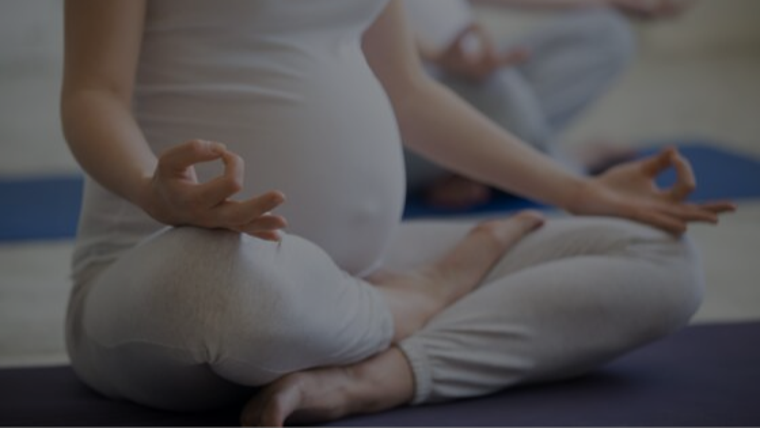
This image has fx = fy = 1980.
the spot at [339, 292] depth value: 221 cm
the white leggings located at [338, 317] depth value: 219 cm
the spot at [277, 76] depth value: 231 cm
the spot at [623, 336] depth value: 240 cm
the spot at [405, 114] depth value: 258 cm
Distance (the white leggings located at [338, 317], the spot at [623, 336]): 40 cm
